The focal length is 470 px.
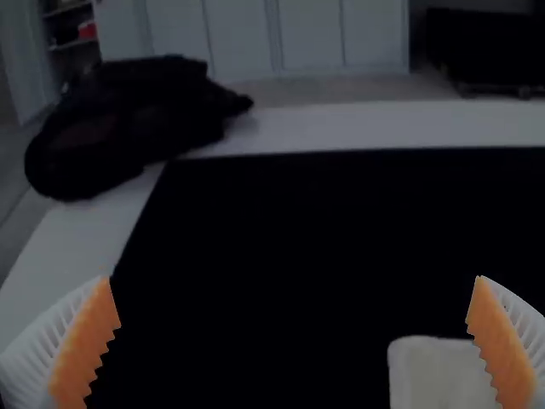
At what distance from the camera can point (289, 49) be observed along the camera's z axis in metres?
3.382

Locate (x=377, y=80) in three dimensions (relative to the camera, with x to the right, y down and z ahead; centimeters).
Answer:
(59.4, -97.7, 331.4)

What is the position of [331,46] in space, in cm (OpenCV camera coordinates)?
(26.0, -125.7, 335.2)

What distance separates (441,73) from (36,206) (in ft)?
10.044

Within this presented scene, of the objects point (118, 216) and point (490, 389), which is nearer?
point (490, 389)

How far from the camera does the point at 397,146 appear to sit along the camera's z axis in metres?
0.825

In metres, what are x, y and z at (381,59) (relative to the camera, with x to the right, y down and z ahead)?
(0.648, -1.175, 3.379)

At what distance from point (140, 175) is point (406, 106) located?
0.587 meters

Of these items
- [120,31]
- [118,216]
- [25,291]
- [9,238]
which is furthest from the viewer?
[120,31]

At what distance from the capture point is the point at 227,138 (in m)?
0.915

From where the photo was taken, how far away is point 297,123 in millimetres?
951

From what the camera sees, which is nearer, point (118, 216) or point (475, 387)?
point (475, 387)

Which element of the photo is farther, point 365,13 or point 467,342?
point 365,13

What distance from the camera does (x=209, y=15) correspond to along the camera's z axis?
10.570 ft

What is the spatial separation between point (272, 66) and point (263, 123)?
2.668 m

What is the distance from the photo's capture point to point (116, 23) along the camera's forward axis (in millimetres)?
2984

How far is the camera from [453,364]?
40.4cm

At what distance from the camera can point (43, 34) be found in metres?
3.298

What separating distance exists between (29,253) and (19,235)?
5.927 feet

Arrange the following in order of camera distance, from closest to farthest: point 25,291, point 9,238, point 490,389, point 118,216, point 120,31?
point 490,389 → point 25,291 → point 118,216 → point 9,238 → point 120,31

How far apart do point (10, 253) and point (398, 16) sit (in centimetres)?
303.8

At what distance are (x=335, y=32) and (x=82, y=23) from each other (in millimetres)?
2269

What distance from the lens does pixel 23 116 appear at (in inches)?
129.73
